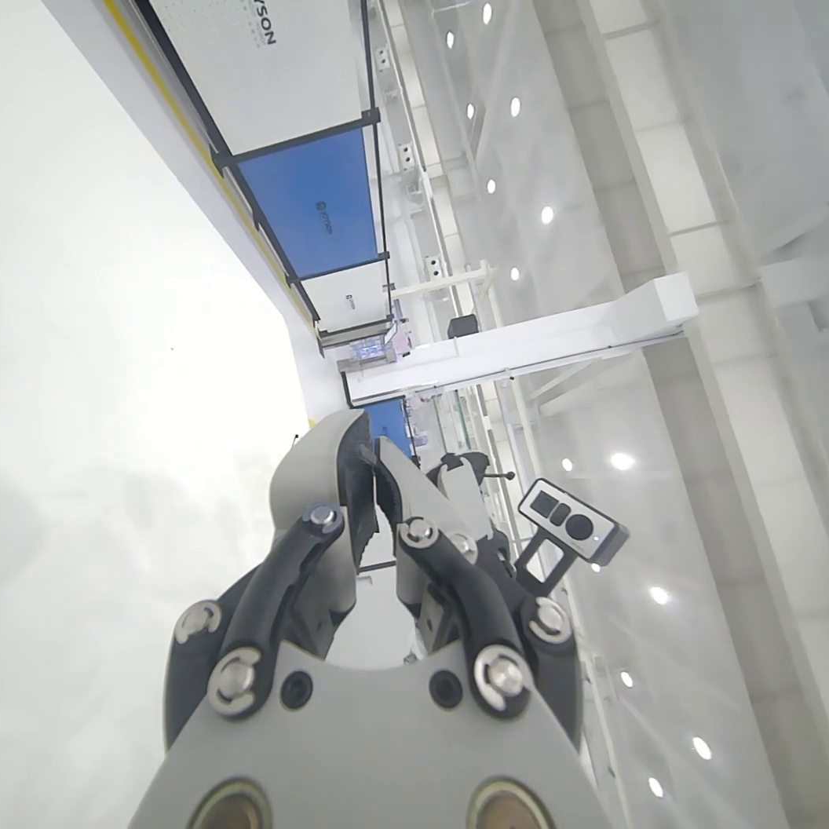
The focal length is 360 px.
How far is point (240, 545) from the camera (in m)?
0.37
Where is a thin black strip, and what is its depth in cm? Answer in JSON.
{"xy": [372, 116], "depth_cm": 174.0}
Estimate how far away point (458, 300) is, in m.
4.58
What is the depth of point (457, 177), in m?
4.70
